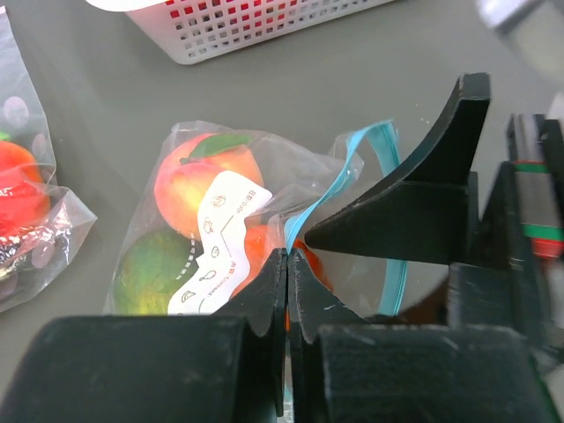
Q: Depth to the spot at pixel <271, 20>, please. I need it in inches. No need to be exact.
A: 12 in.
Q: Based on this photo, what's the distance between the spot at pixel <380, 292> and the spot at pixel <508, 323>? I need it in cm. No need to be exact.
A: 19 cm.
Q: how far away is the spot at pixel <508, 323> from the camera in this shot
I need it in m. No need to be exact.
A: 0.07 m.
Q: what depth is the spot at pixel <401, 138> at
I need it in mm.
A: 297 mm.
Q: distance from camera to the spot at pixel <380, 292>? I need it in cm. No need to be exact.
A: 26 cm.
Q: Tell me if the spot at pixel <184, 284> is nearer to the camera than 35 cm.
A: Yes.
